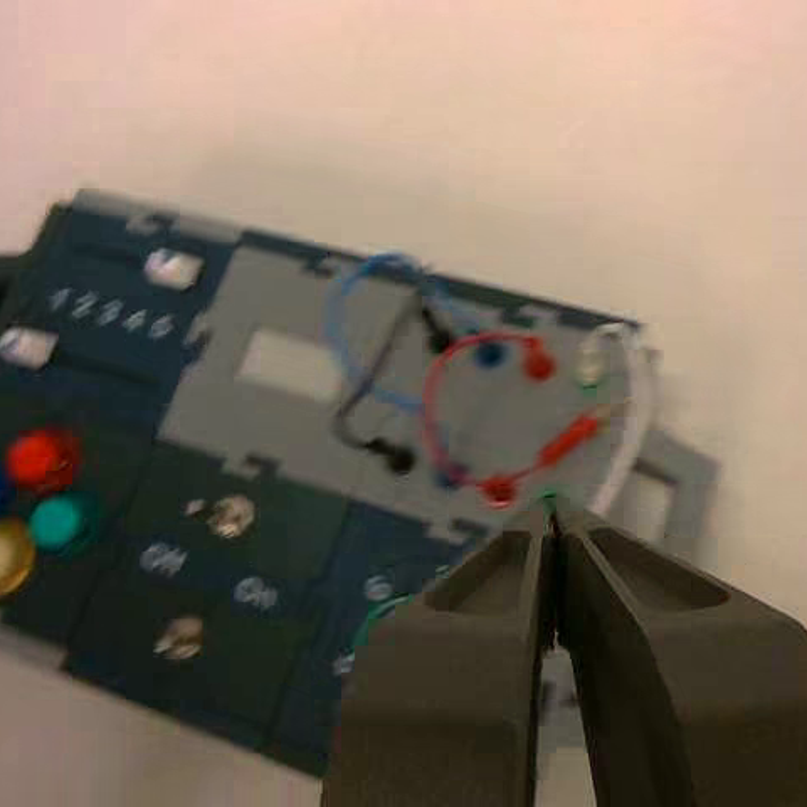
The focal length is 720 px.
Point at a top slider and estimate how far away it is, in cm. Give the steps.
Position in the image: (170, 268)
Endpoints: (145, 262), (197, 275)
Apparent size = sqrt((197 - 145)^2 + (275 - 262)^2) = 54 px
Actual size ≈ 2.4 cm
Distance = focal length * actual size / apparent size = 720 * 2.4 / 54 = 32.0 cm
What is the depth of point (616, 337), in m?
0.307
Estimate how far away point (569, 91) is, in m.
0.447
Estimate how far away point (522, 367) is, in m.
0.314
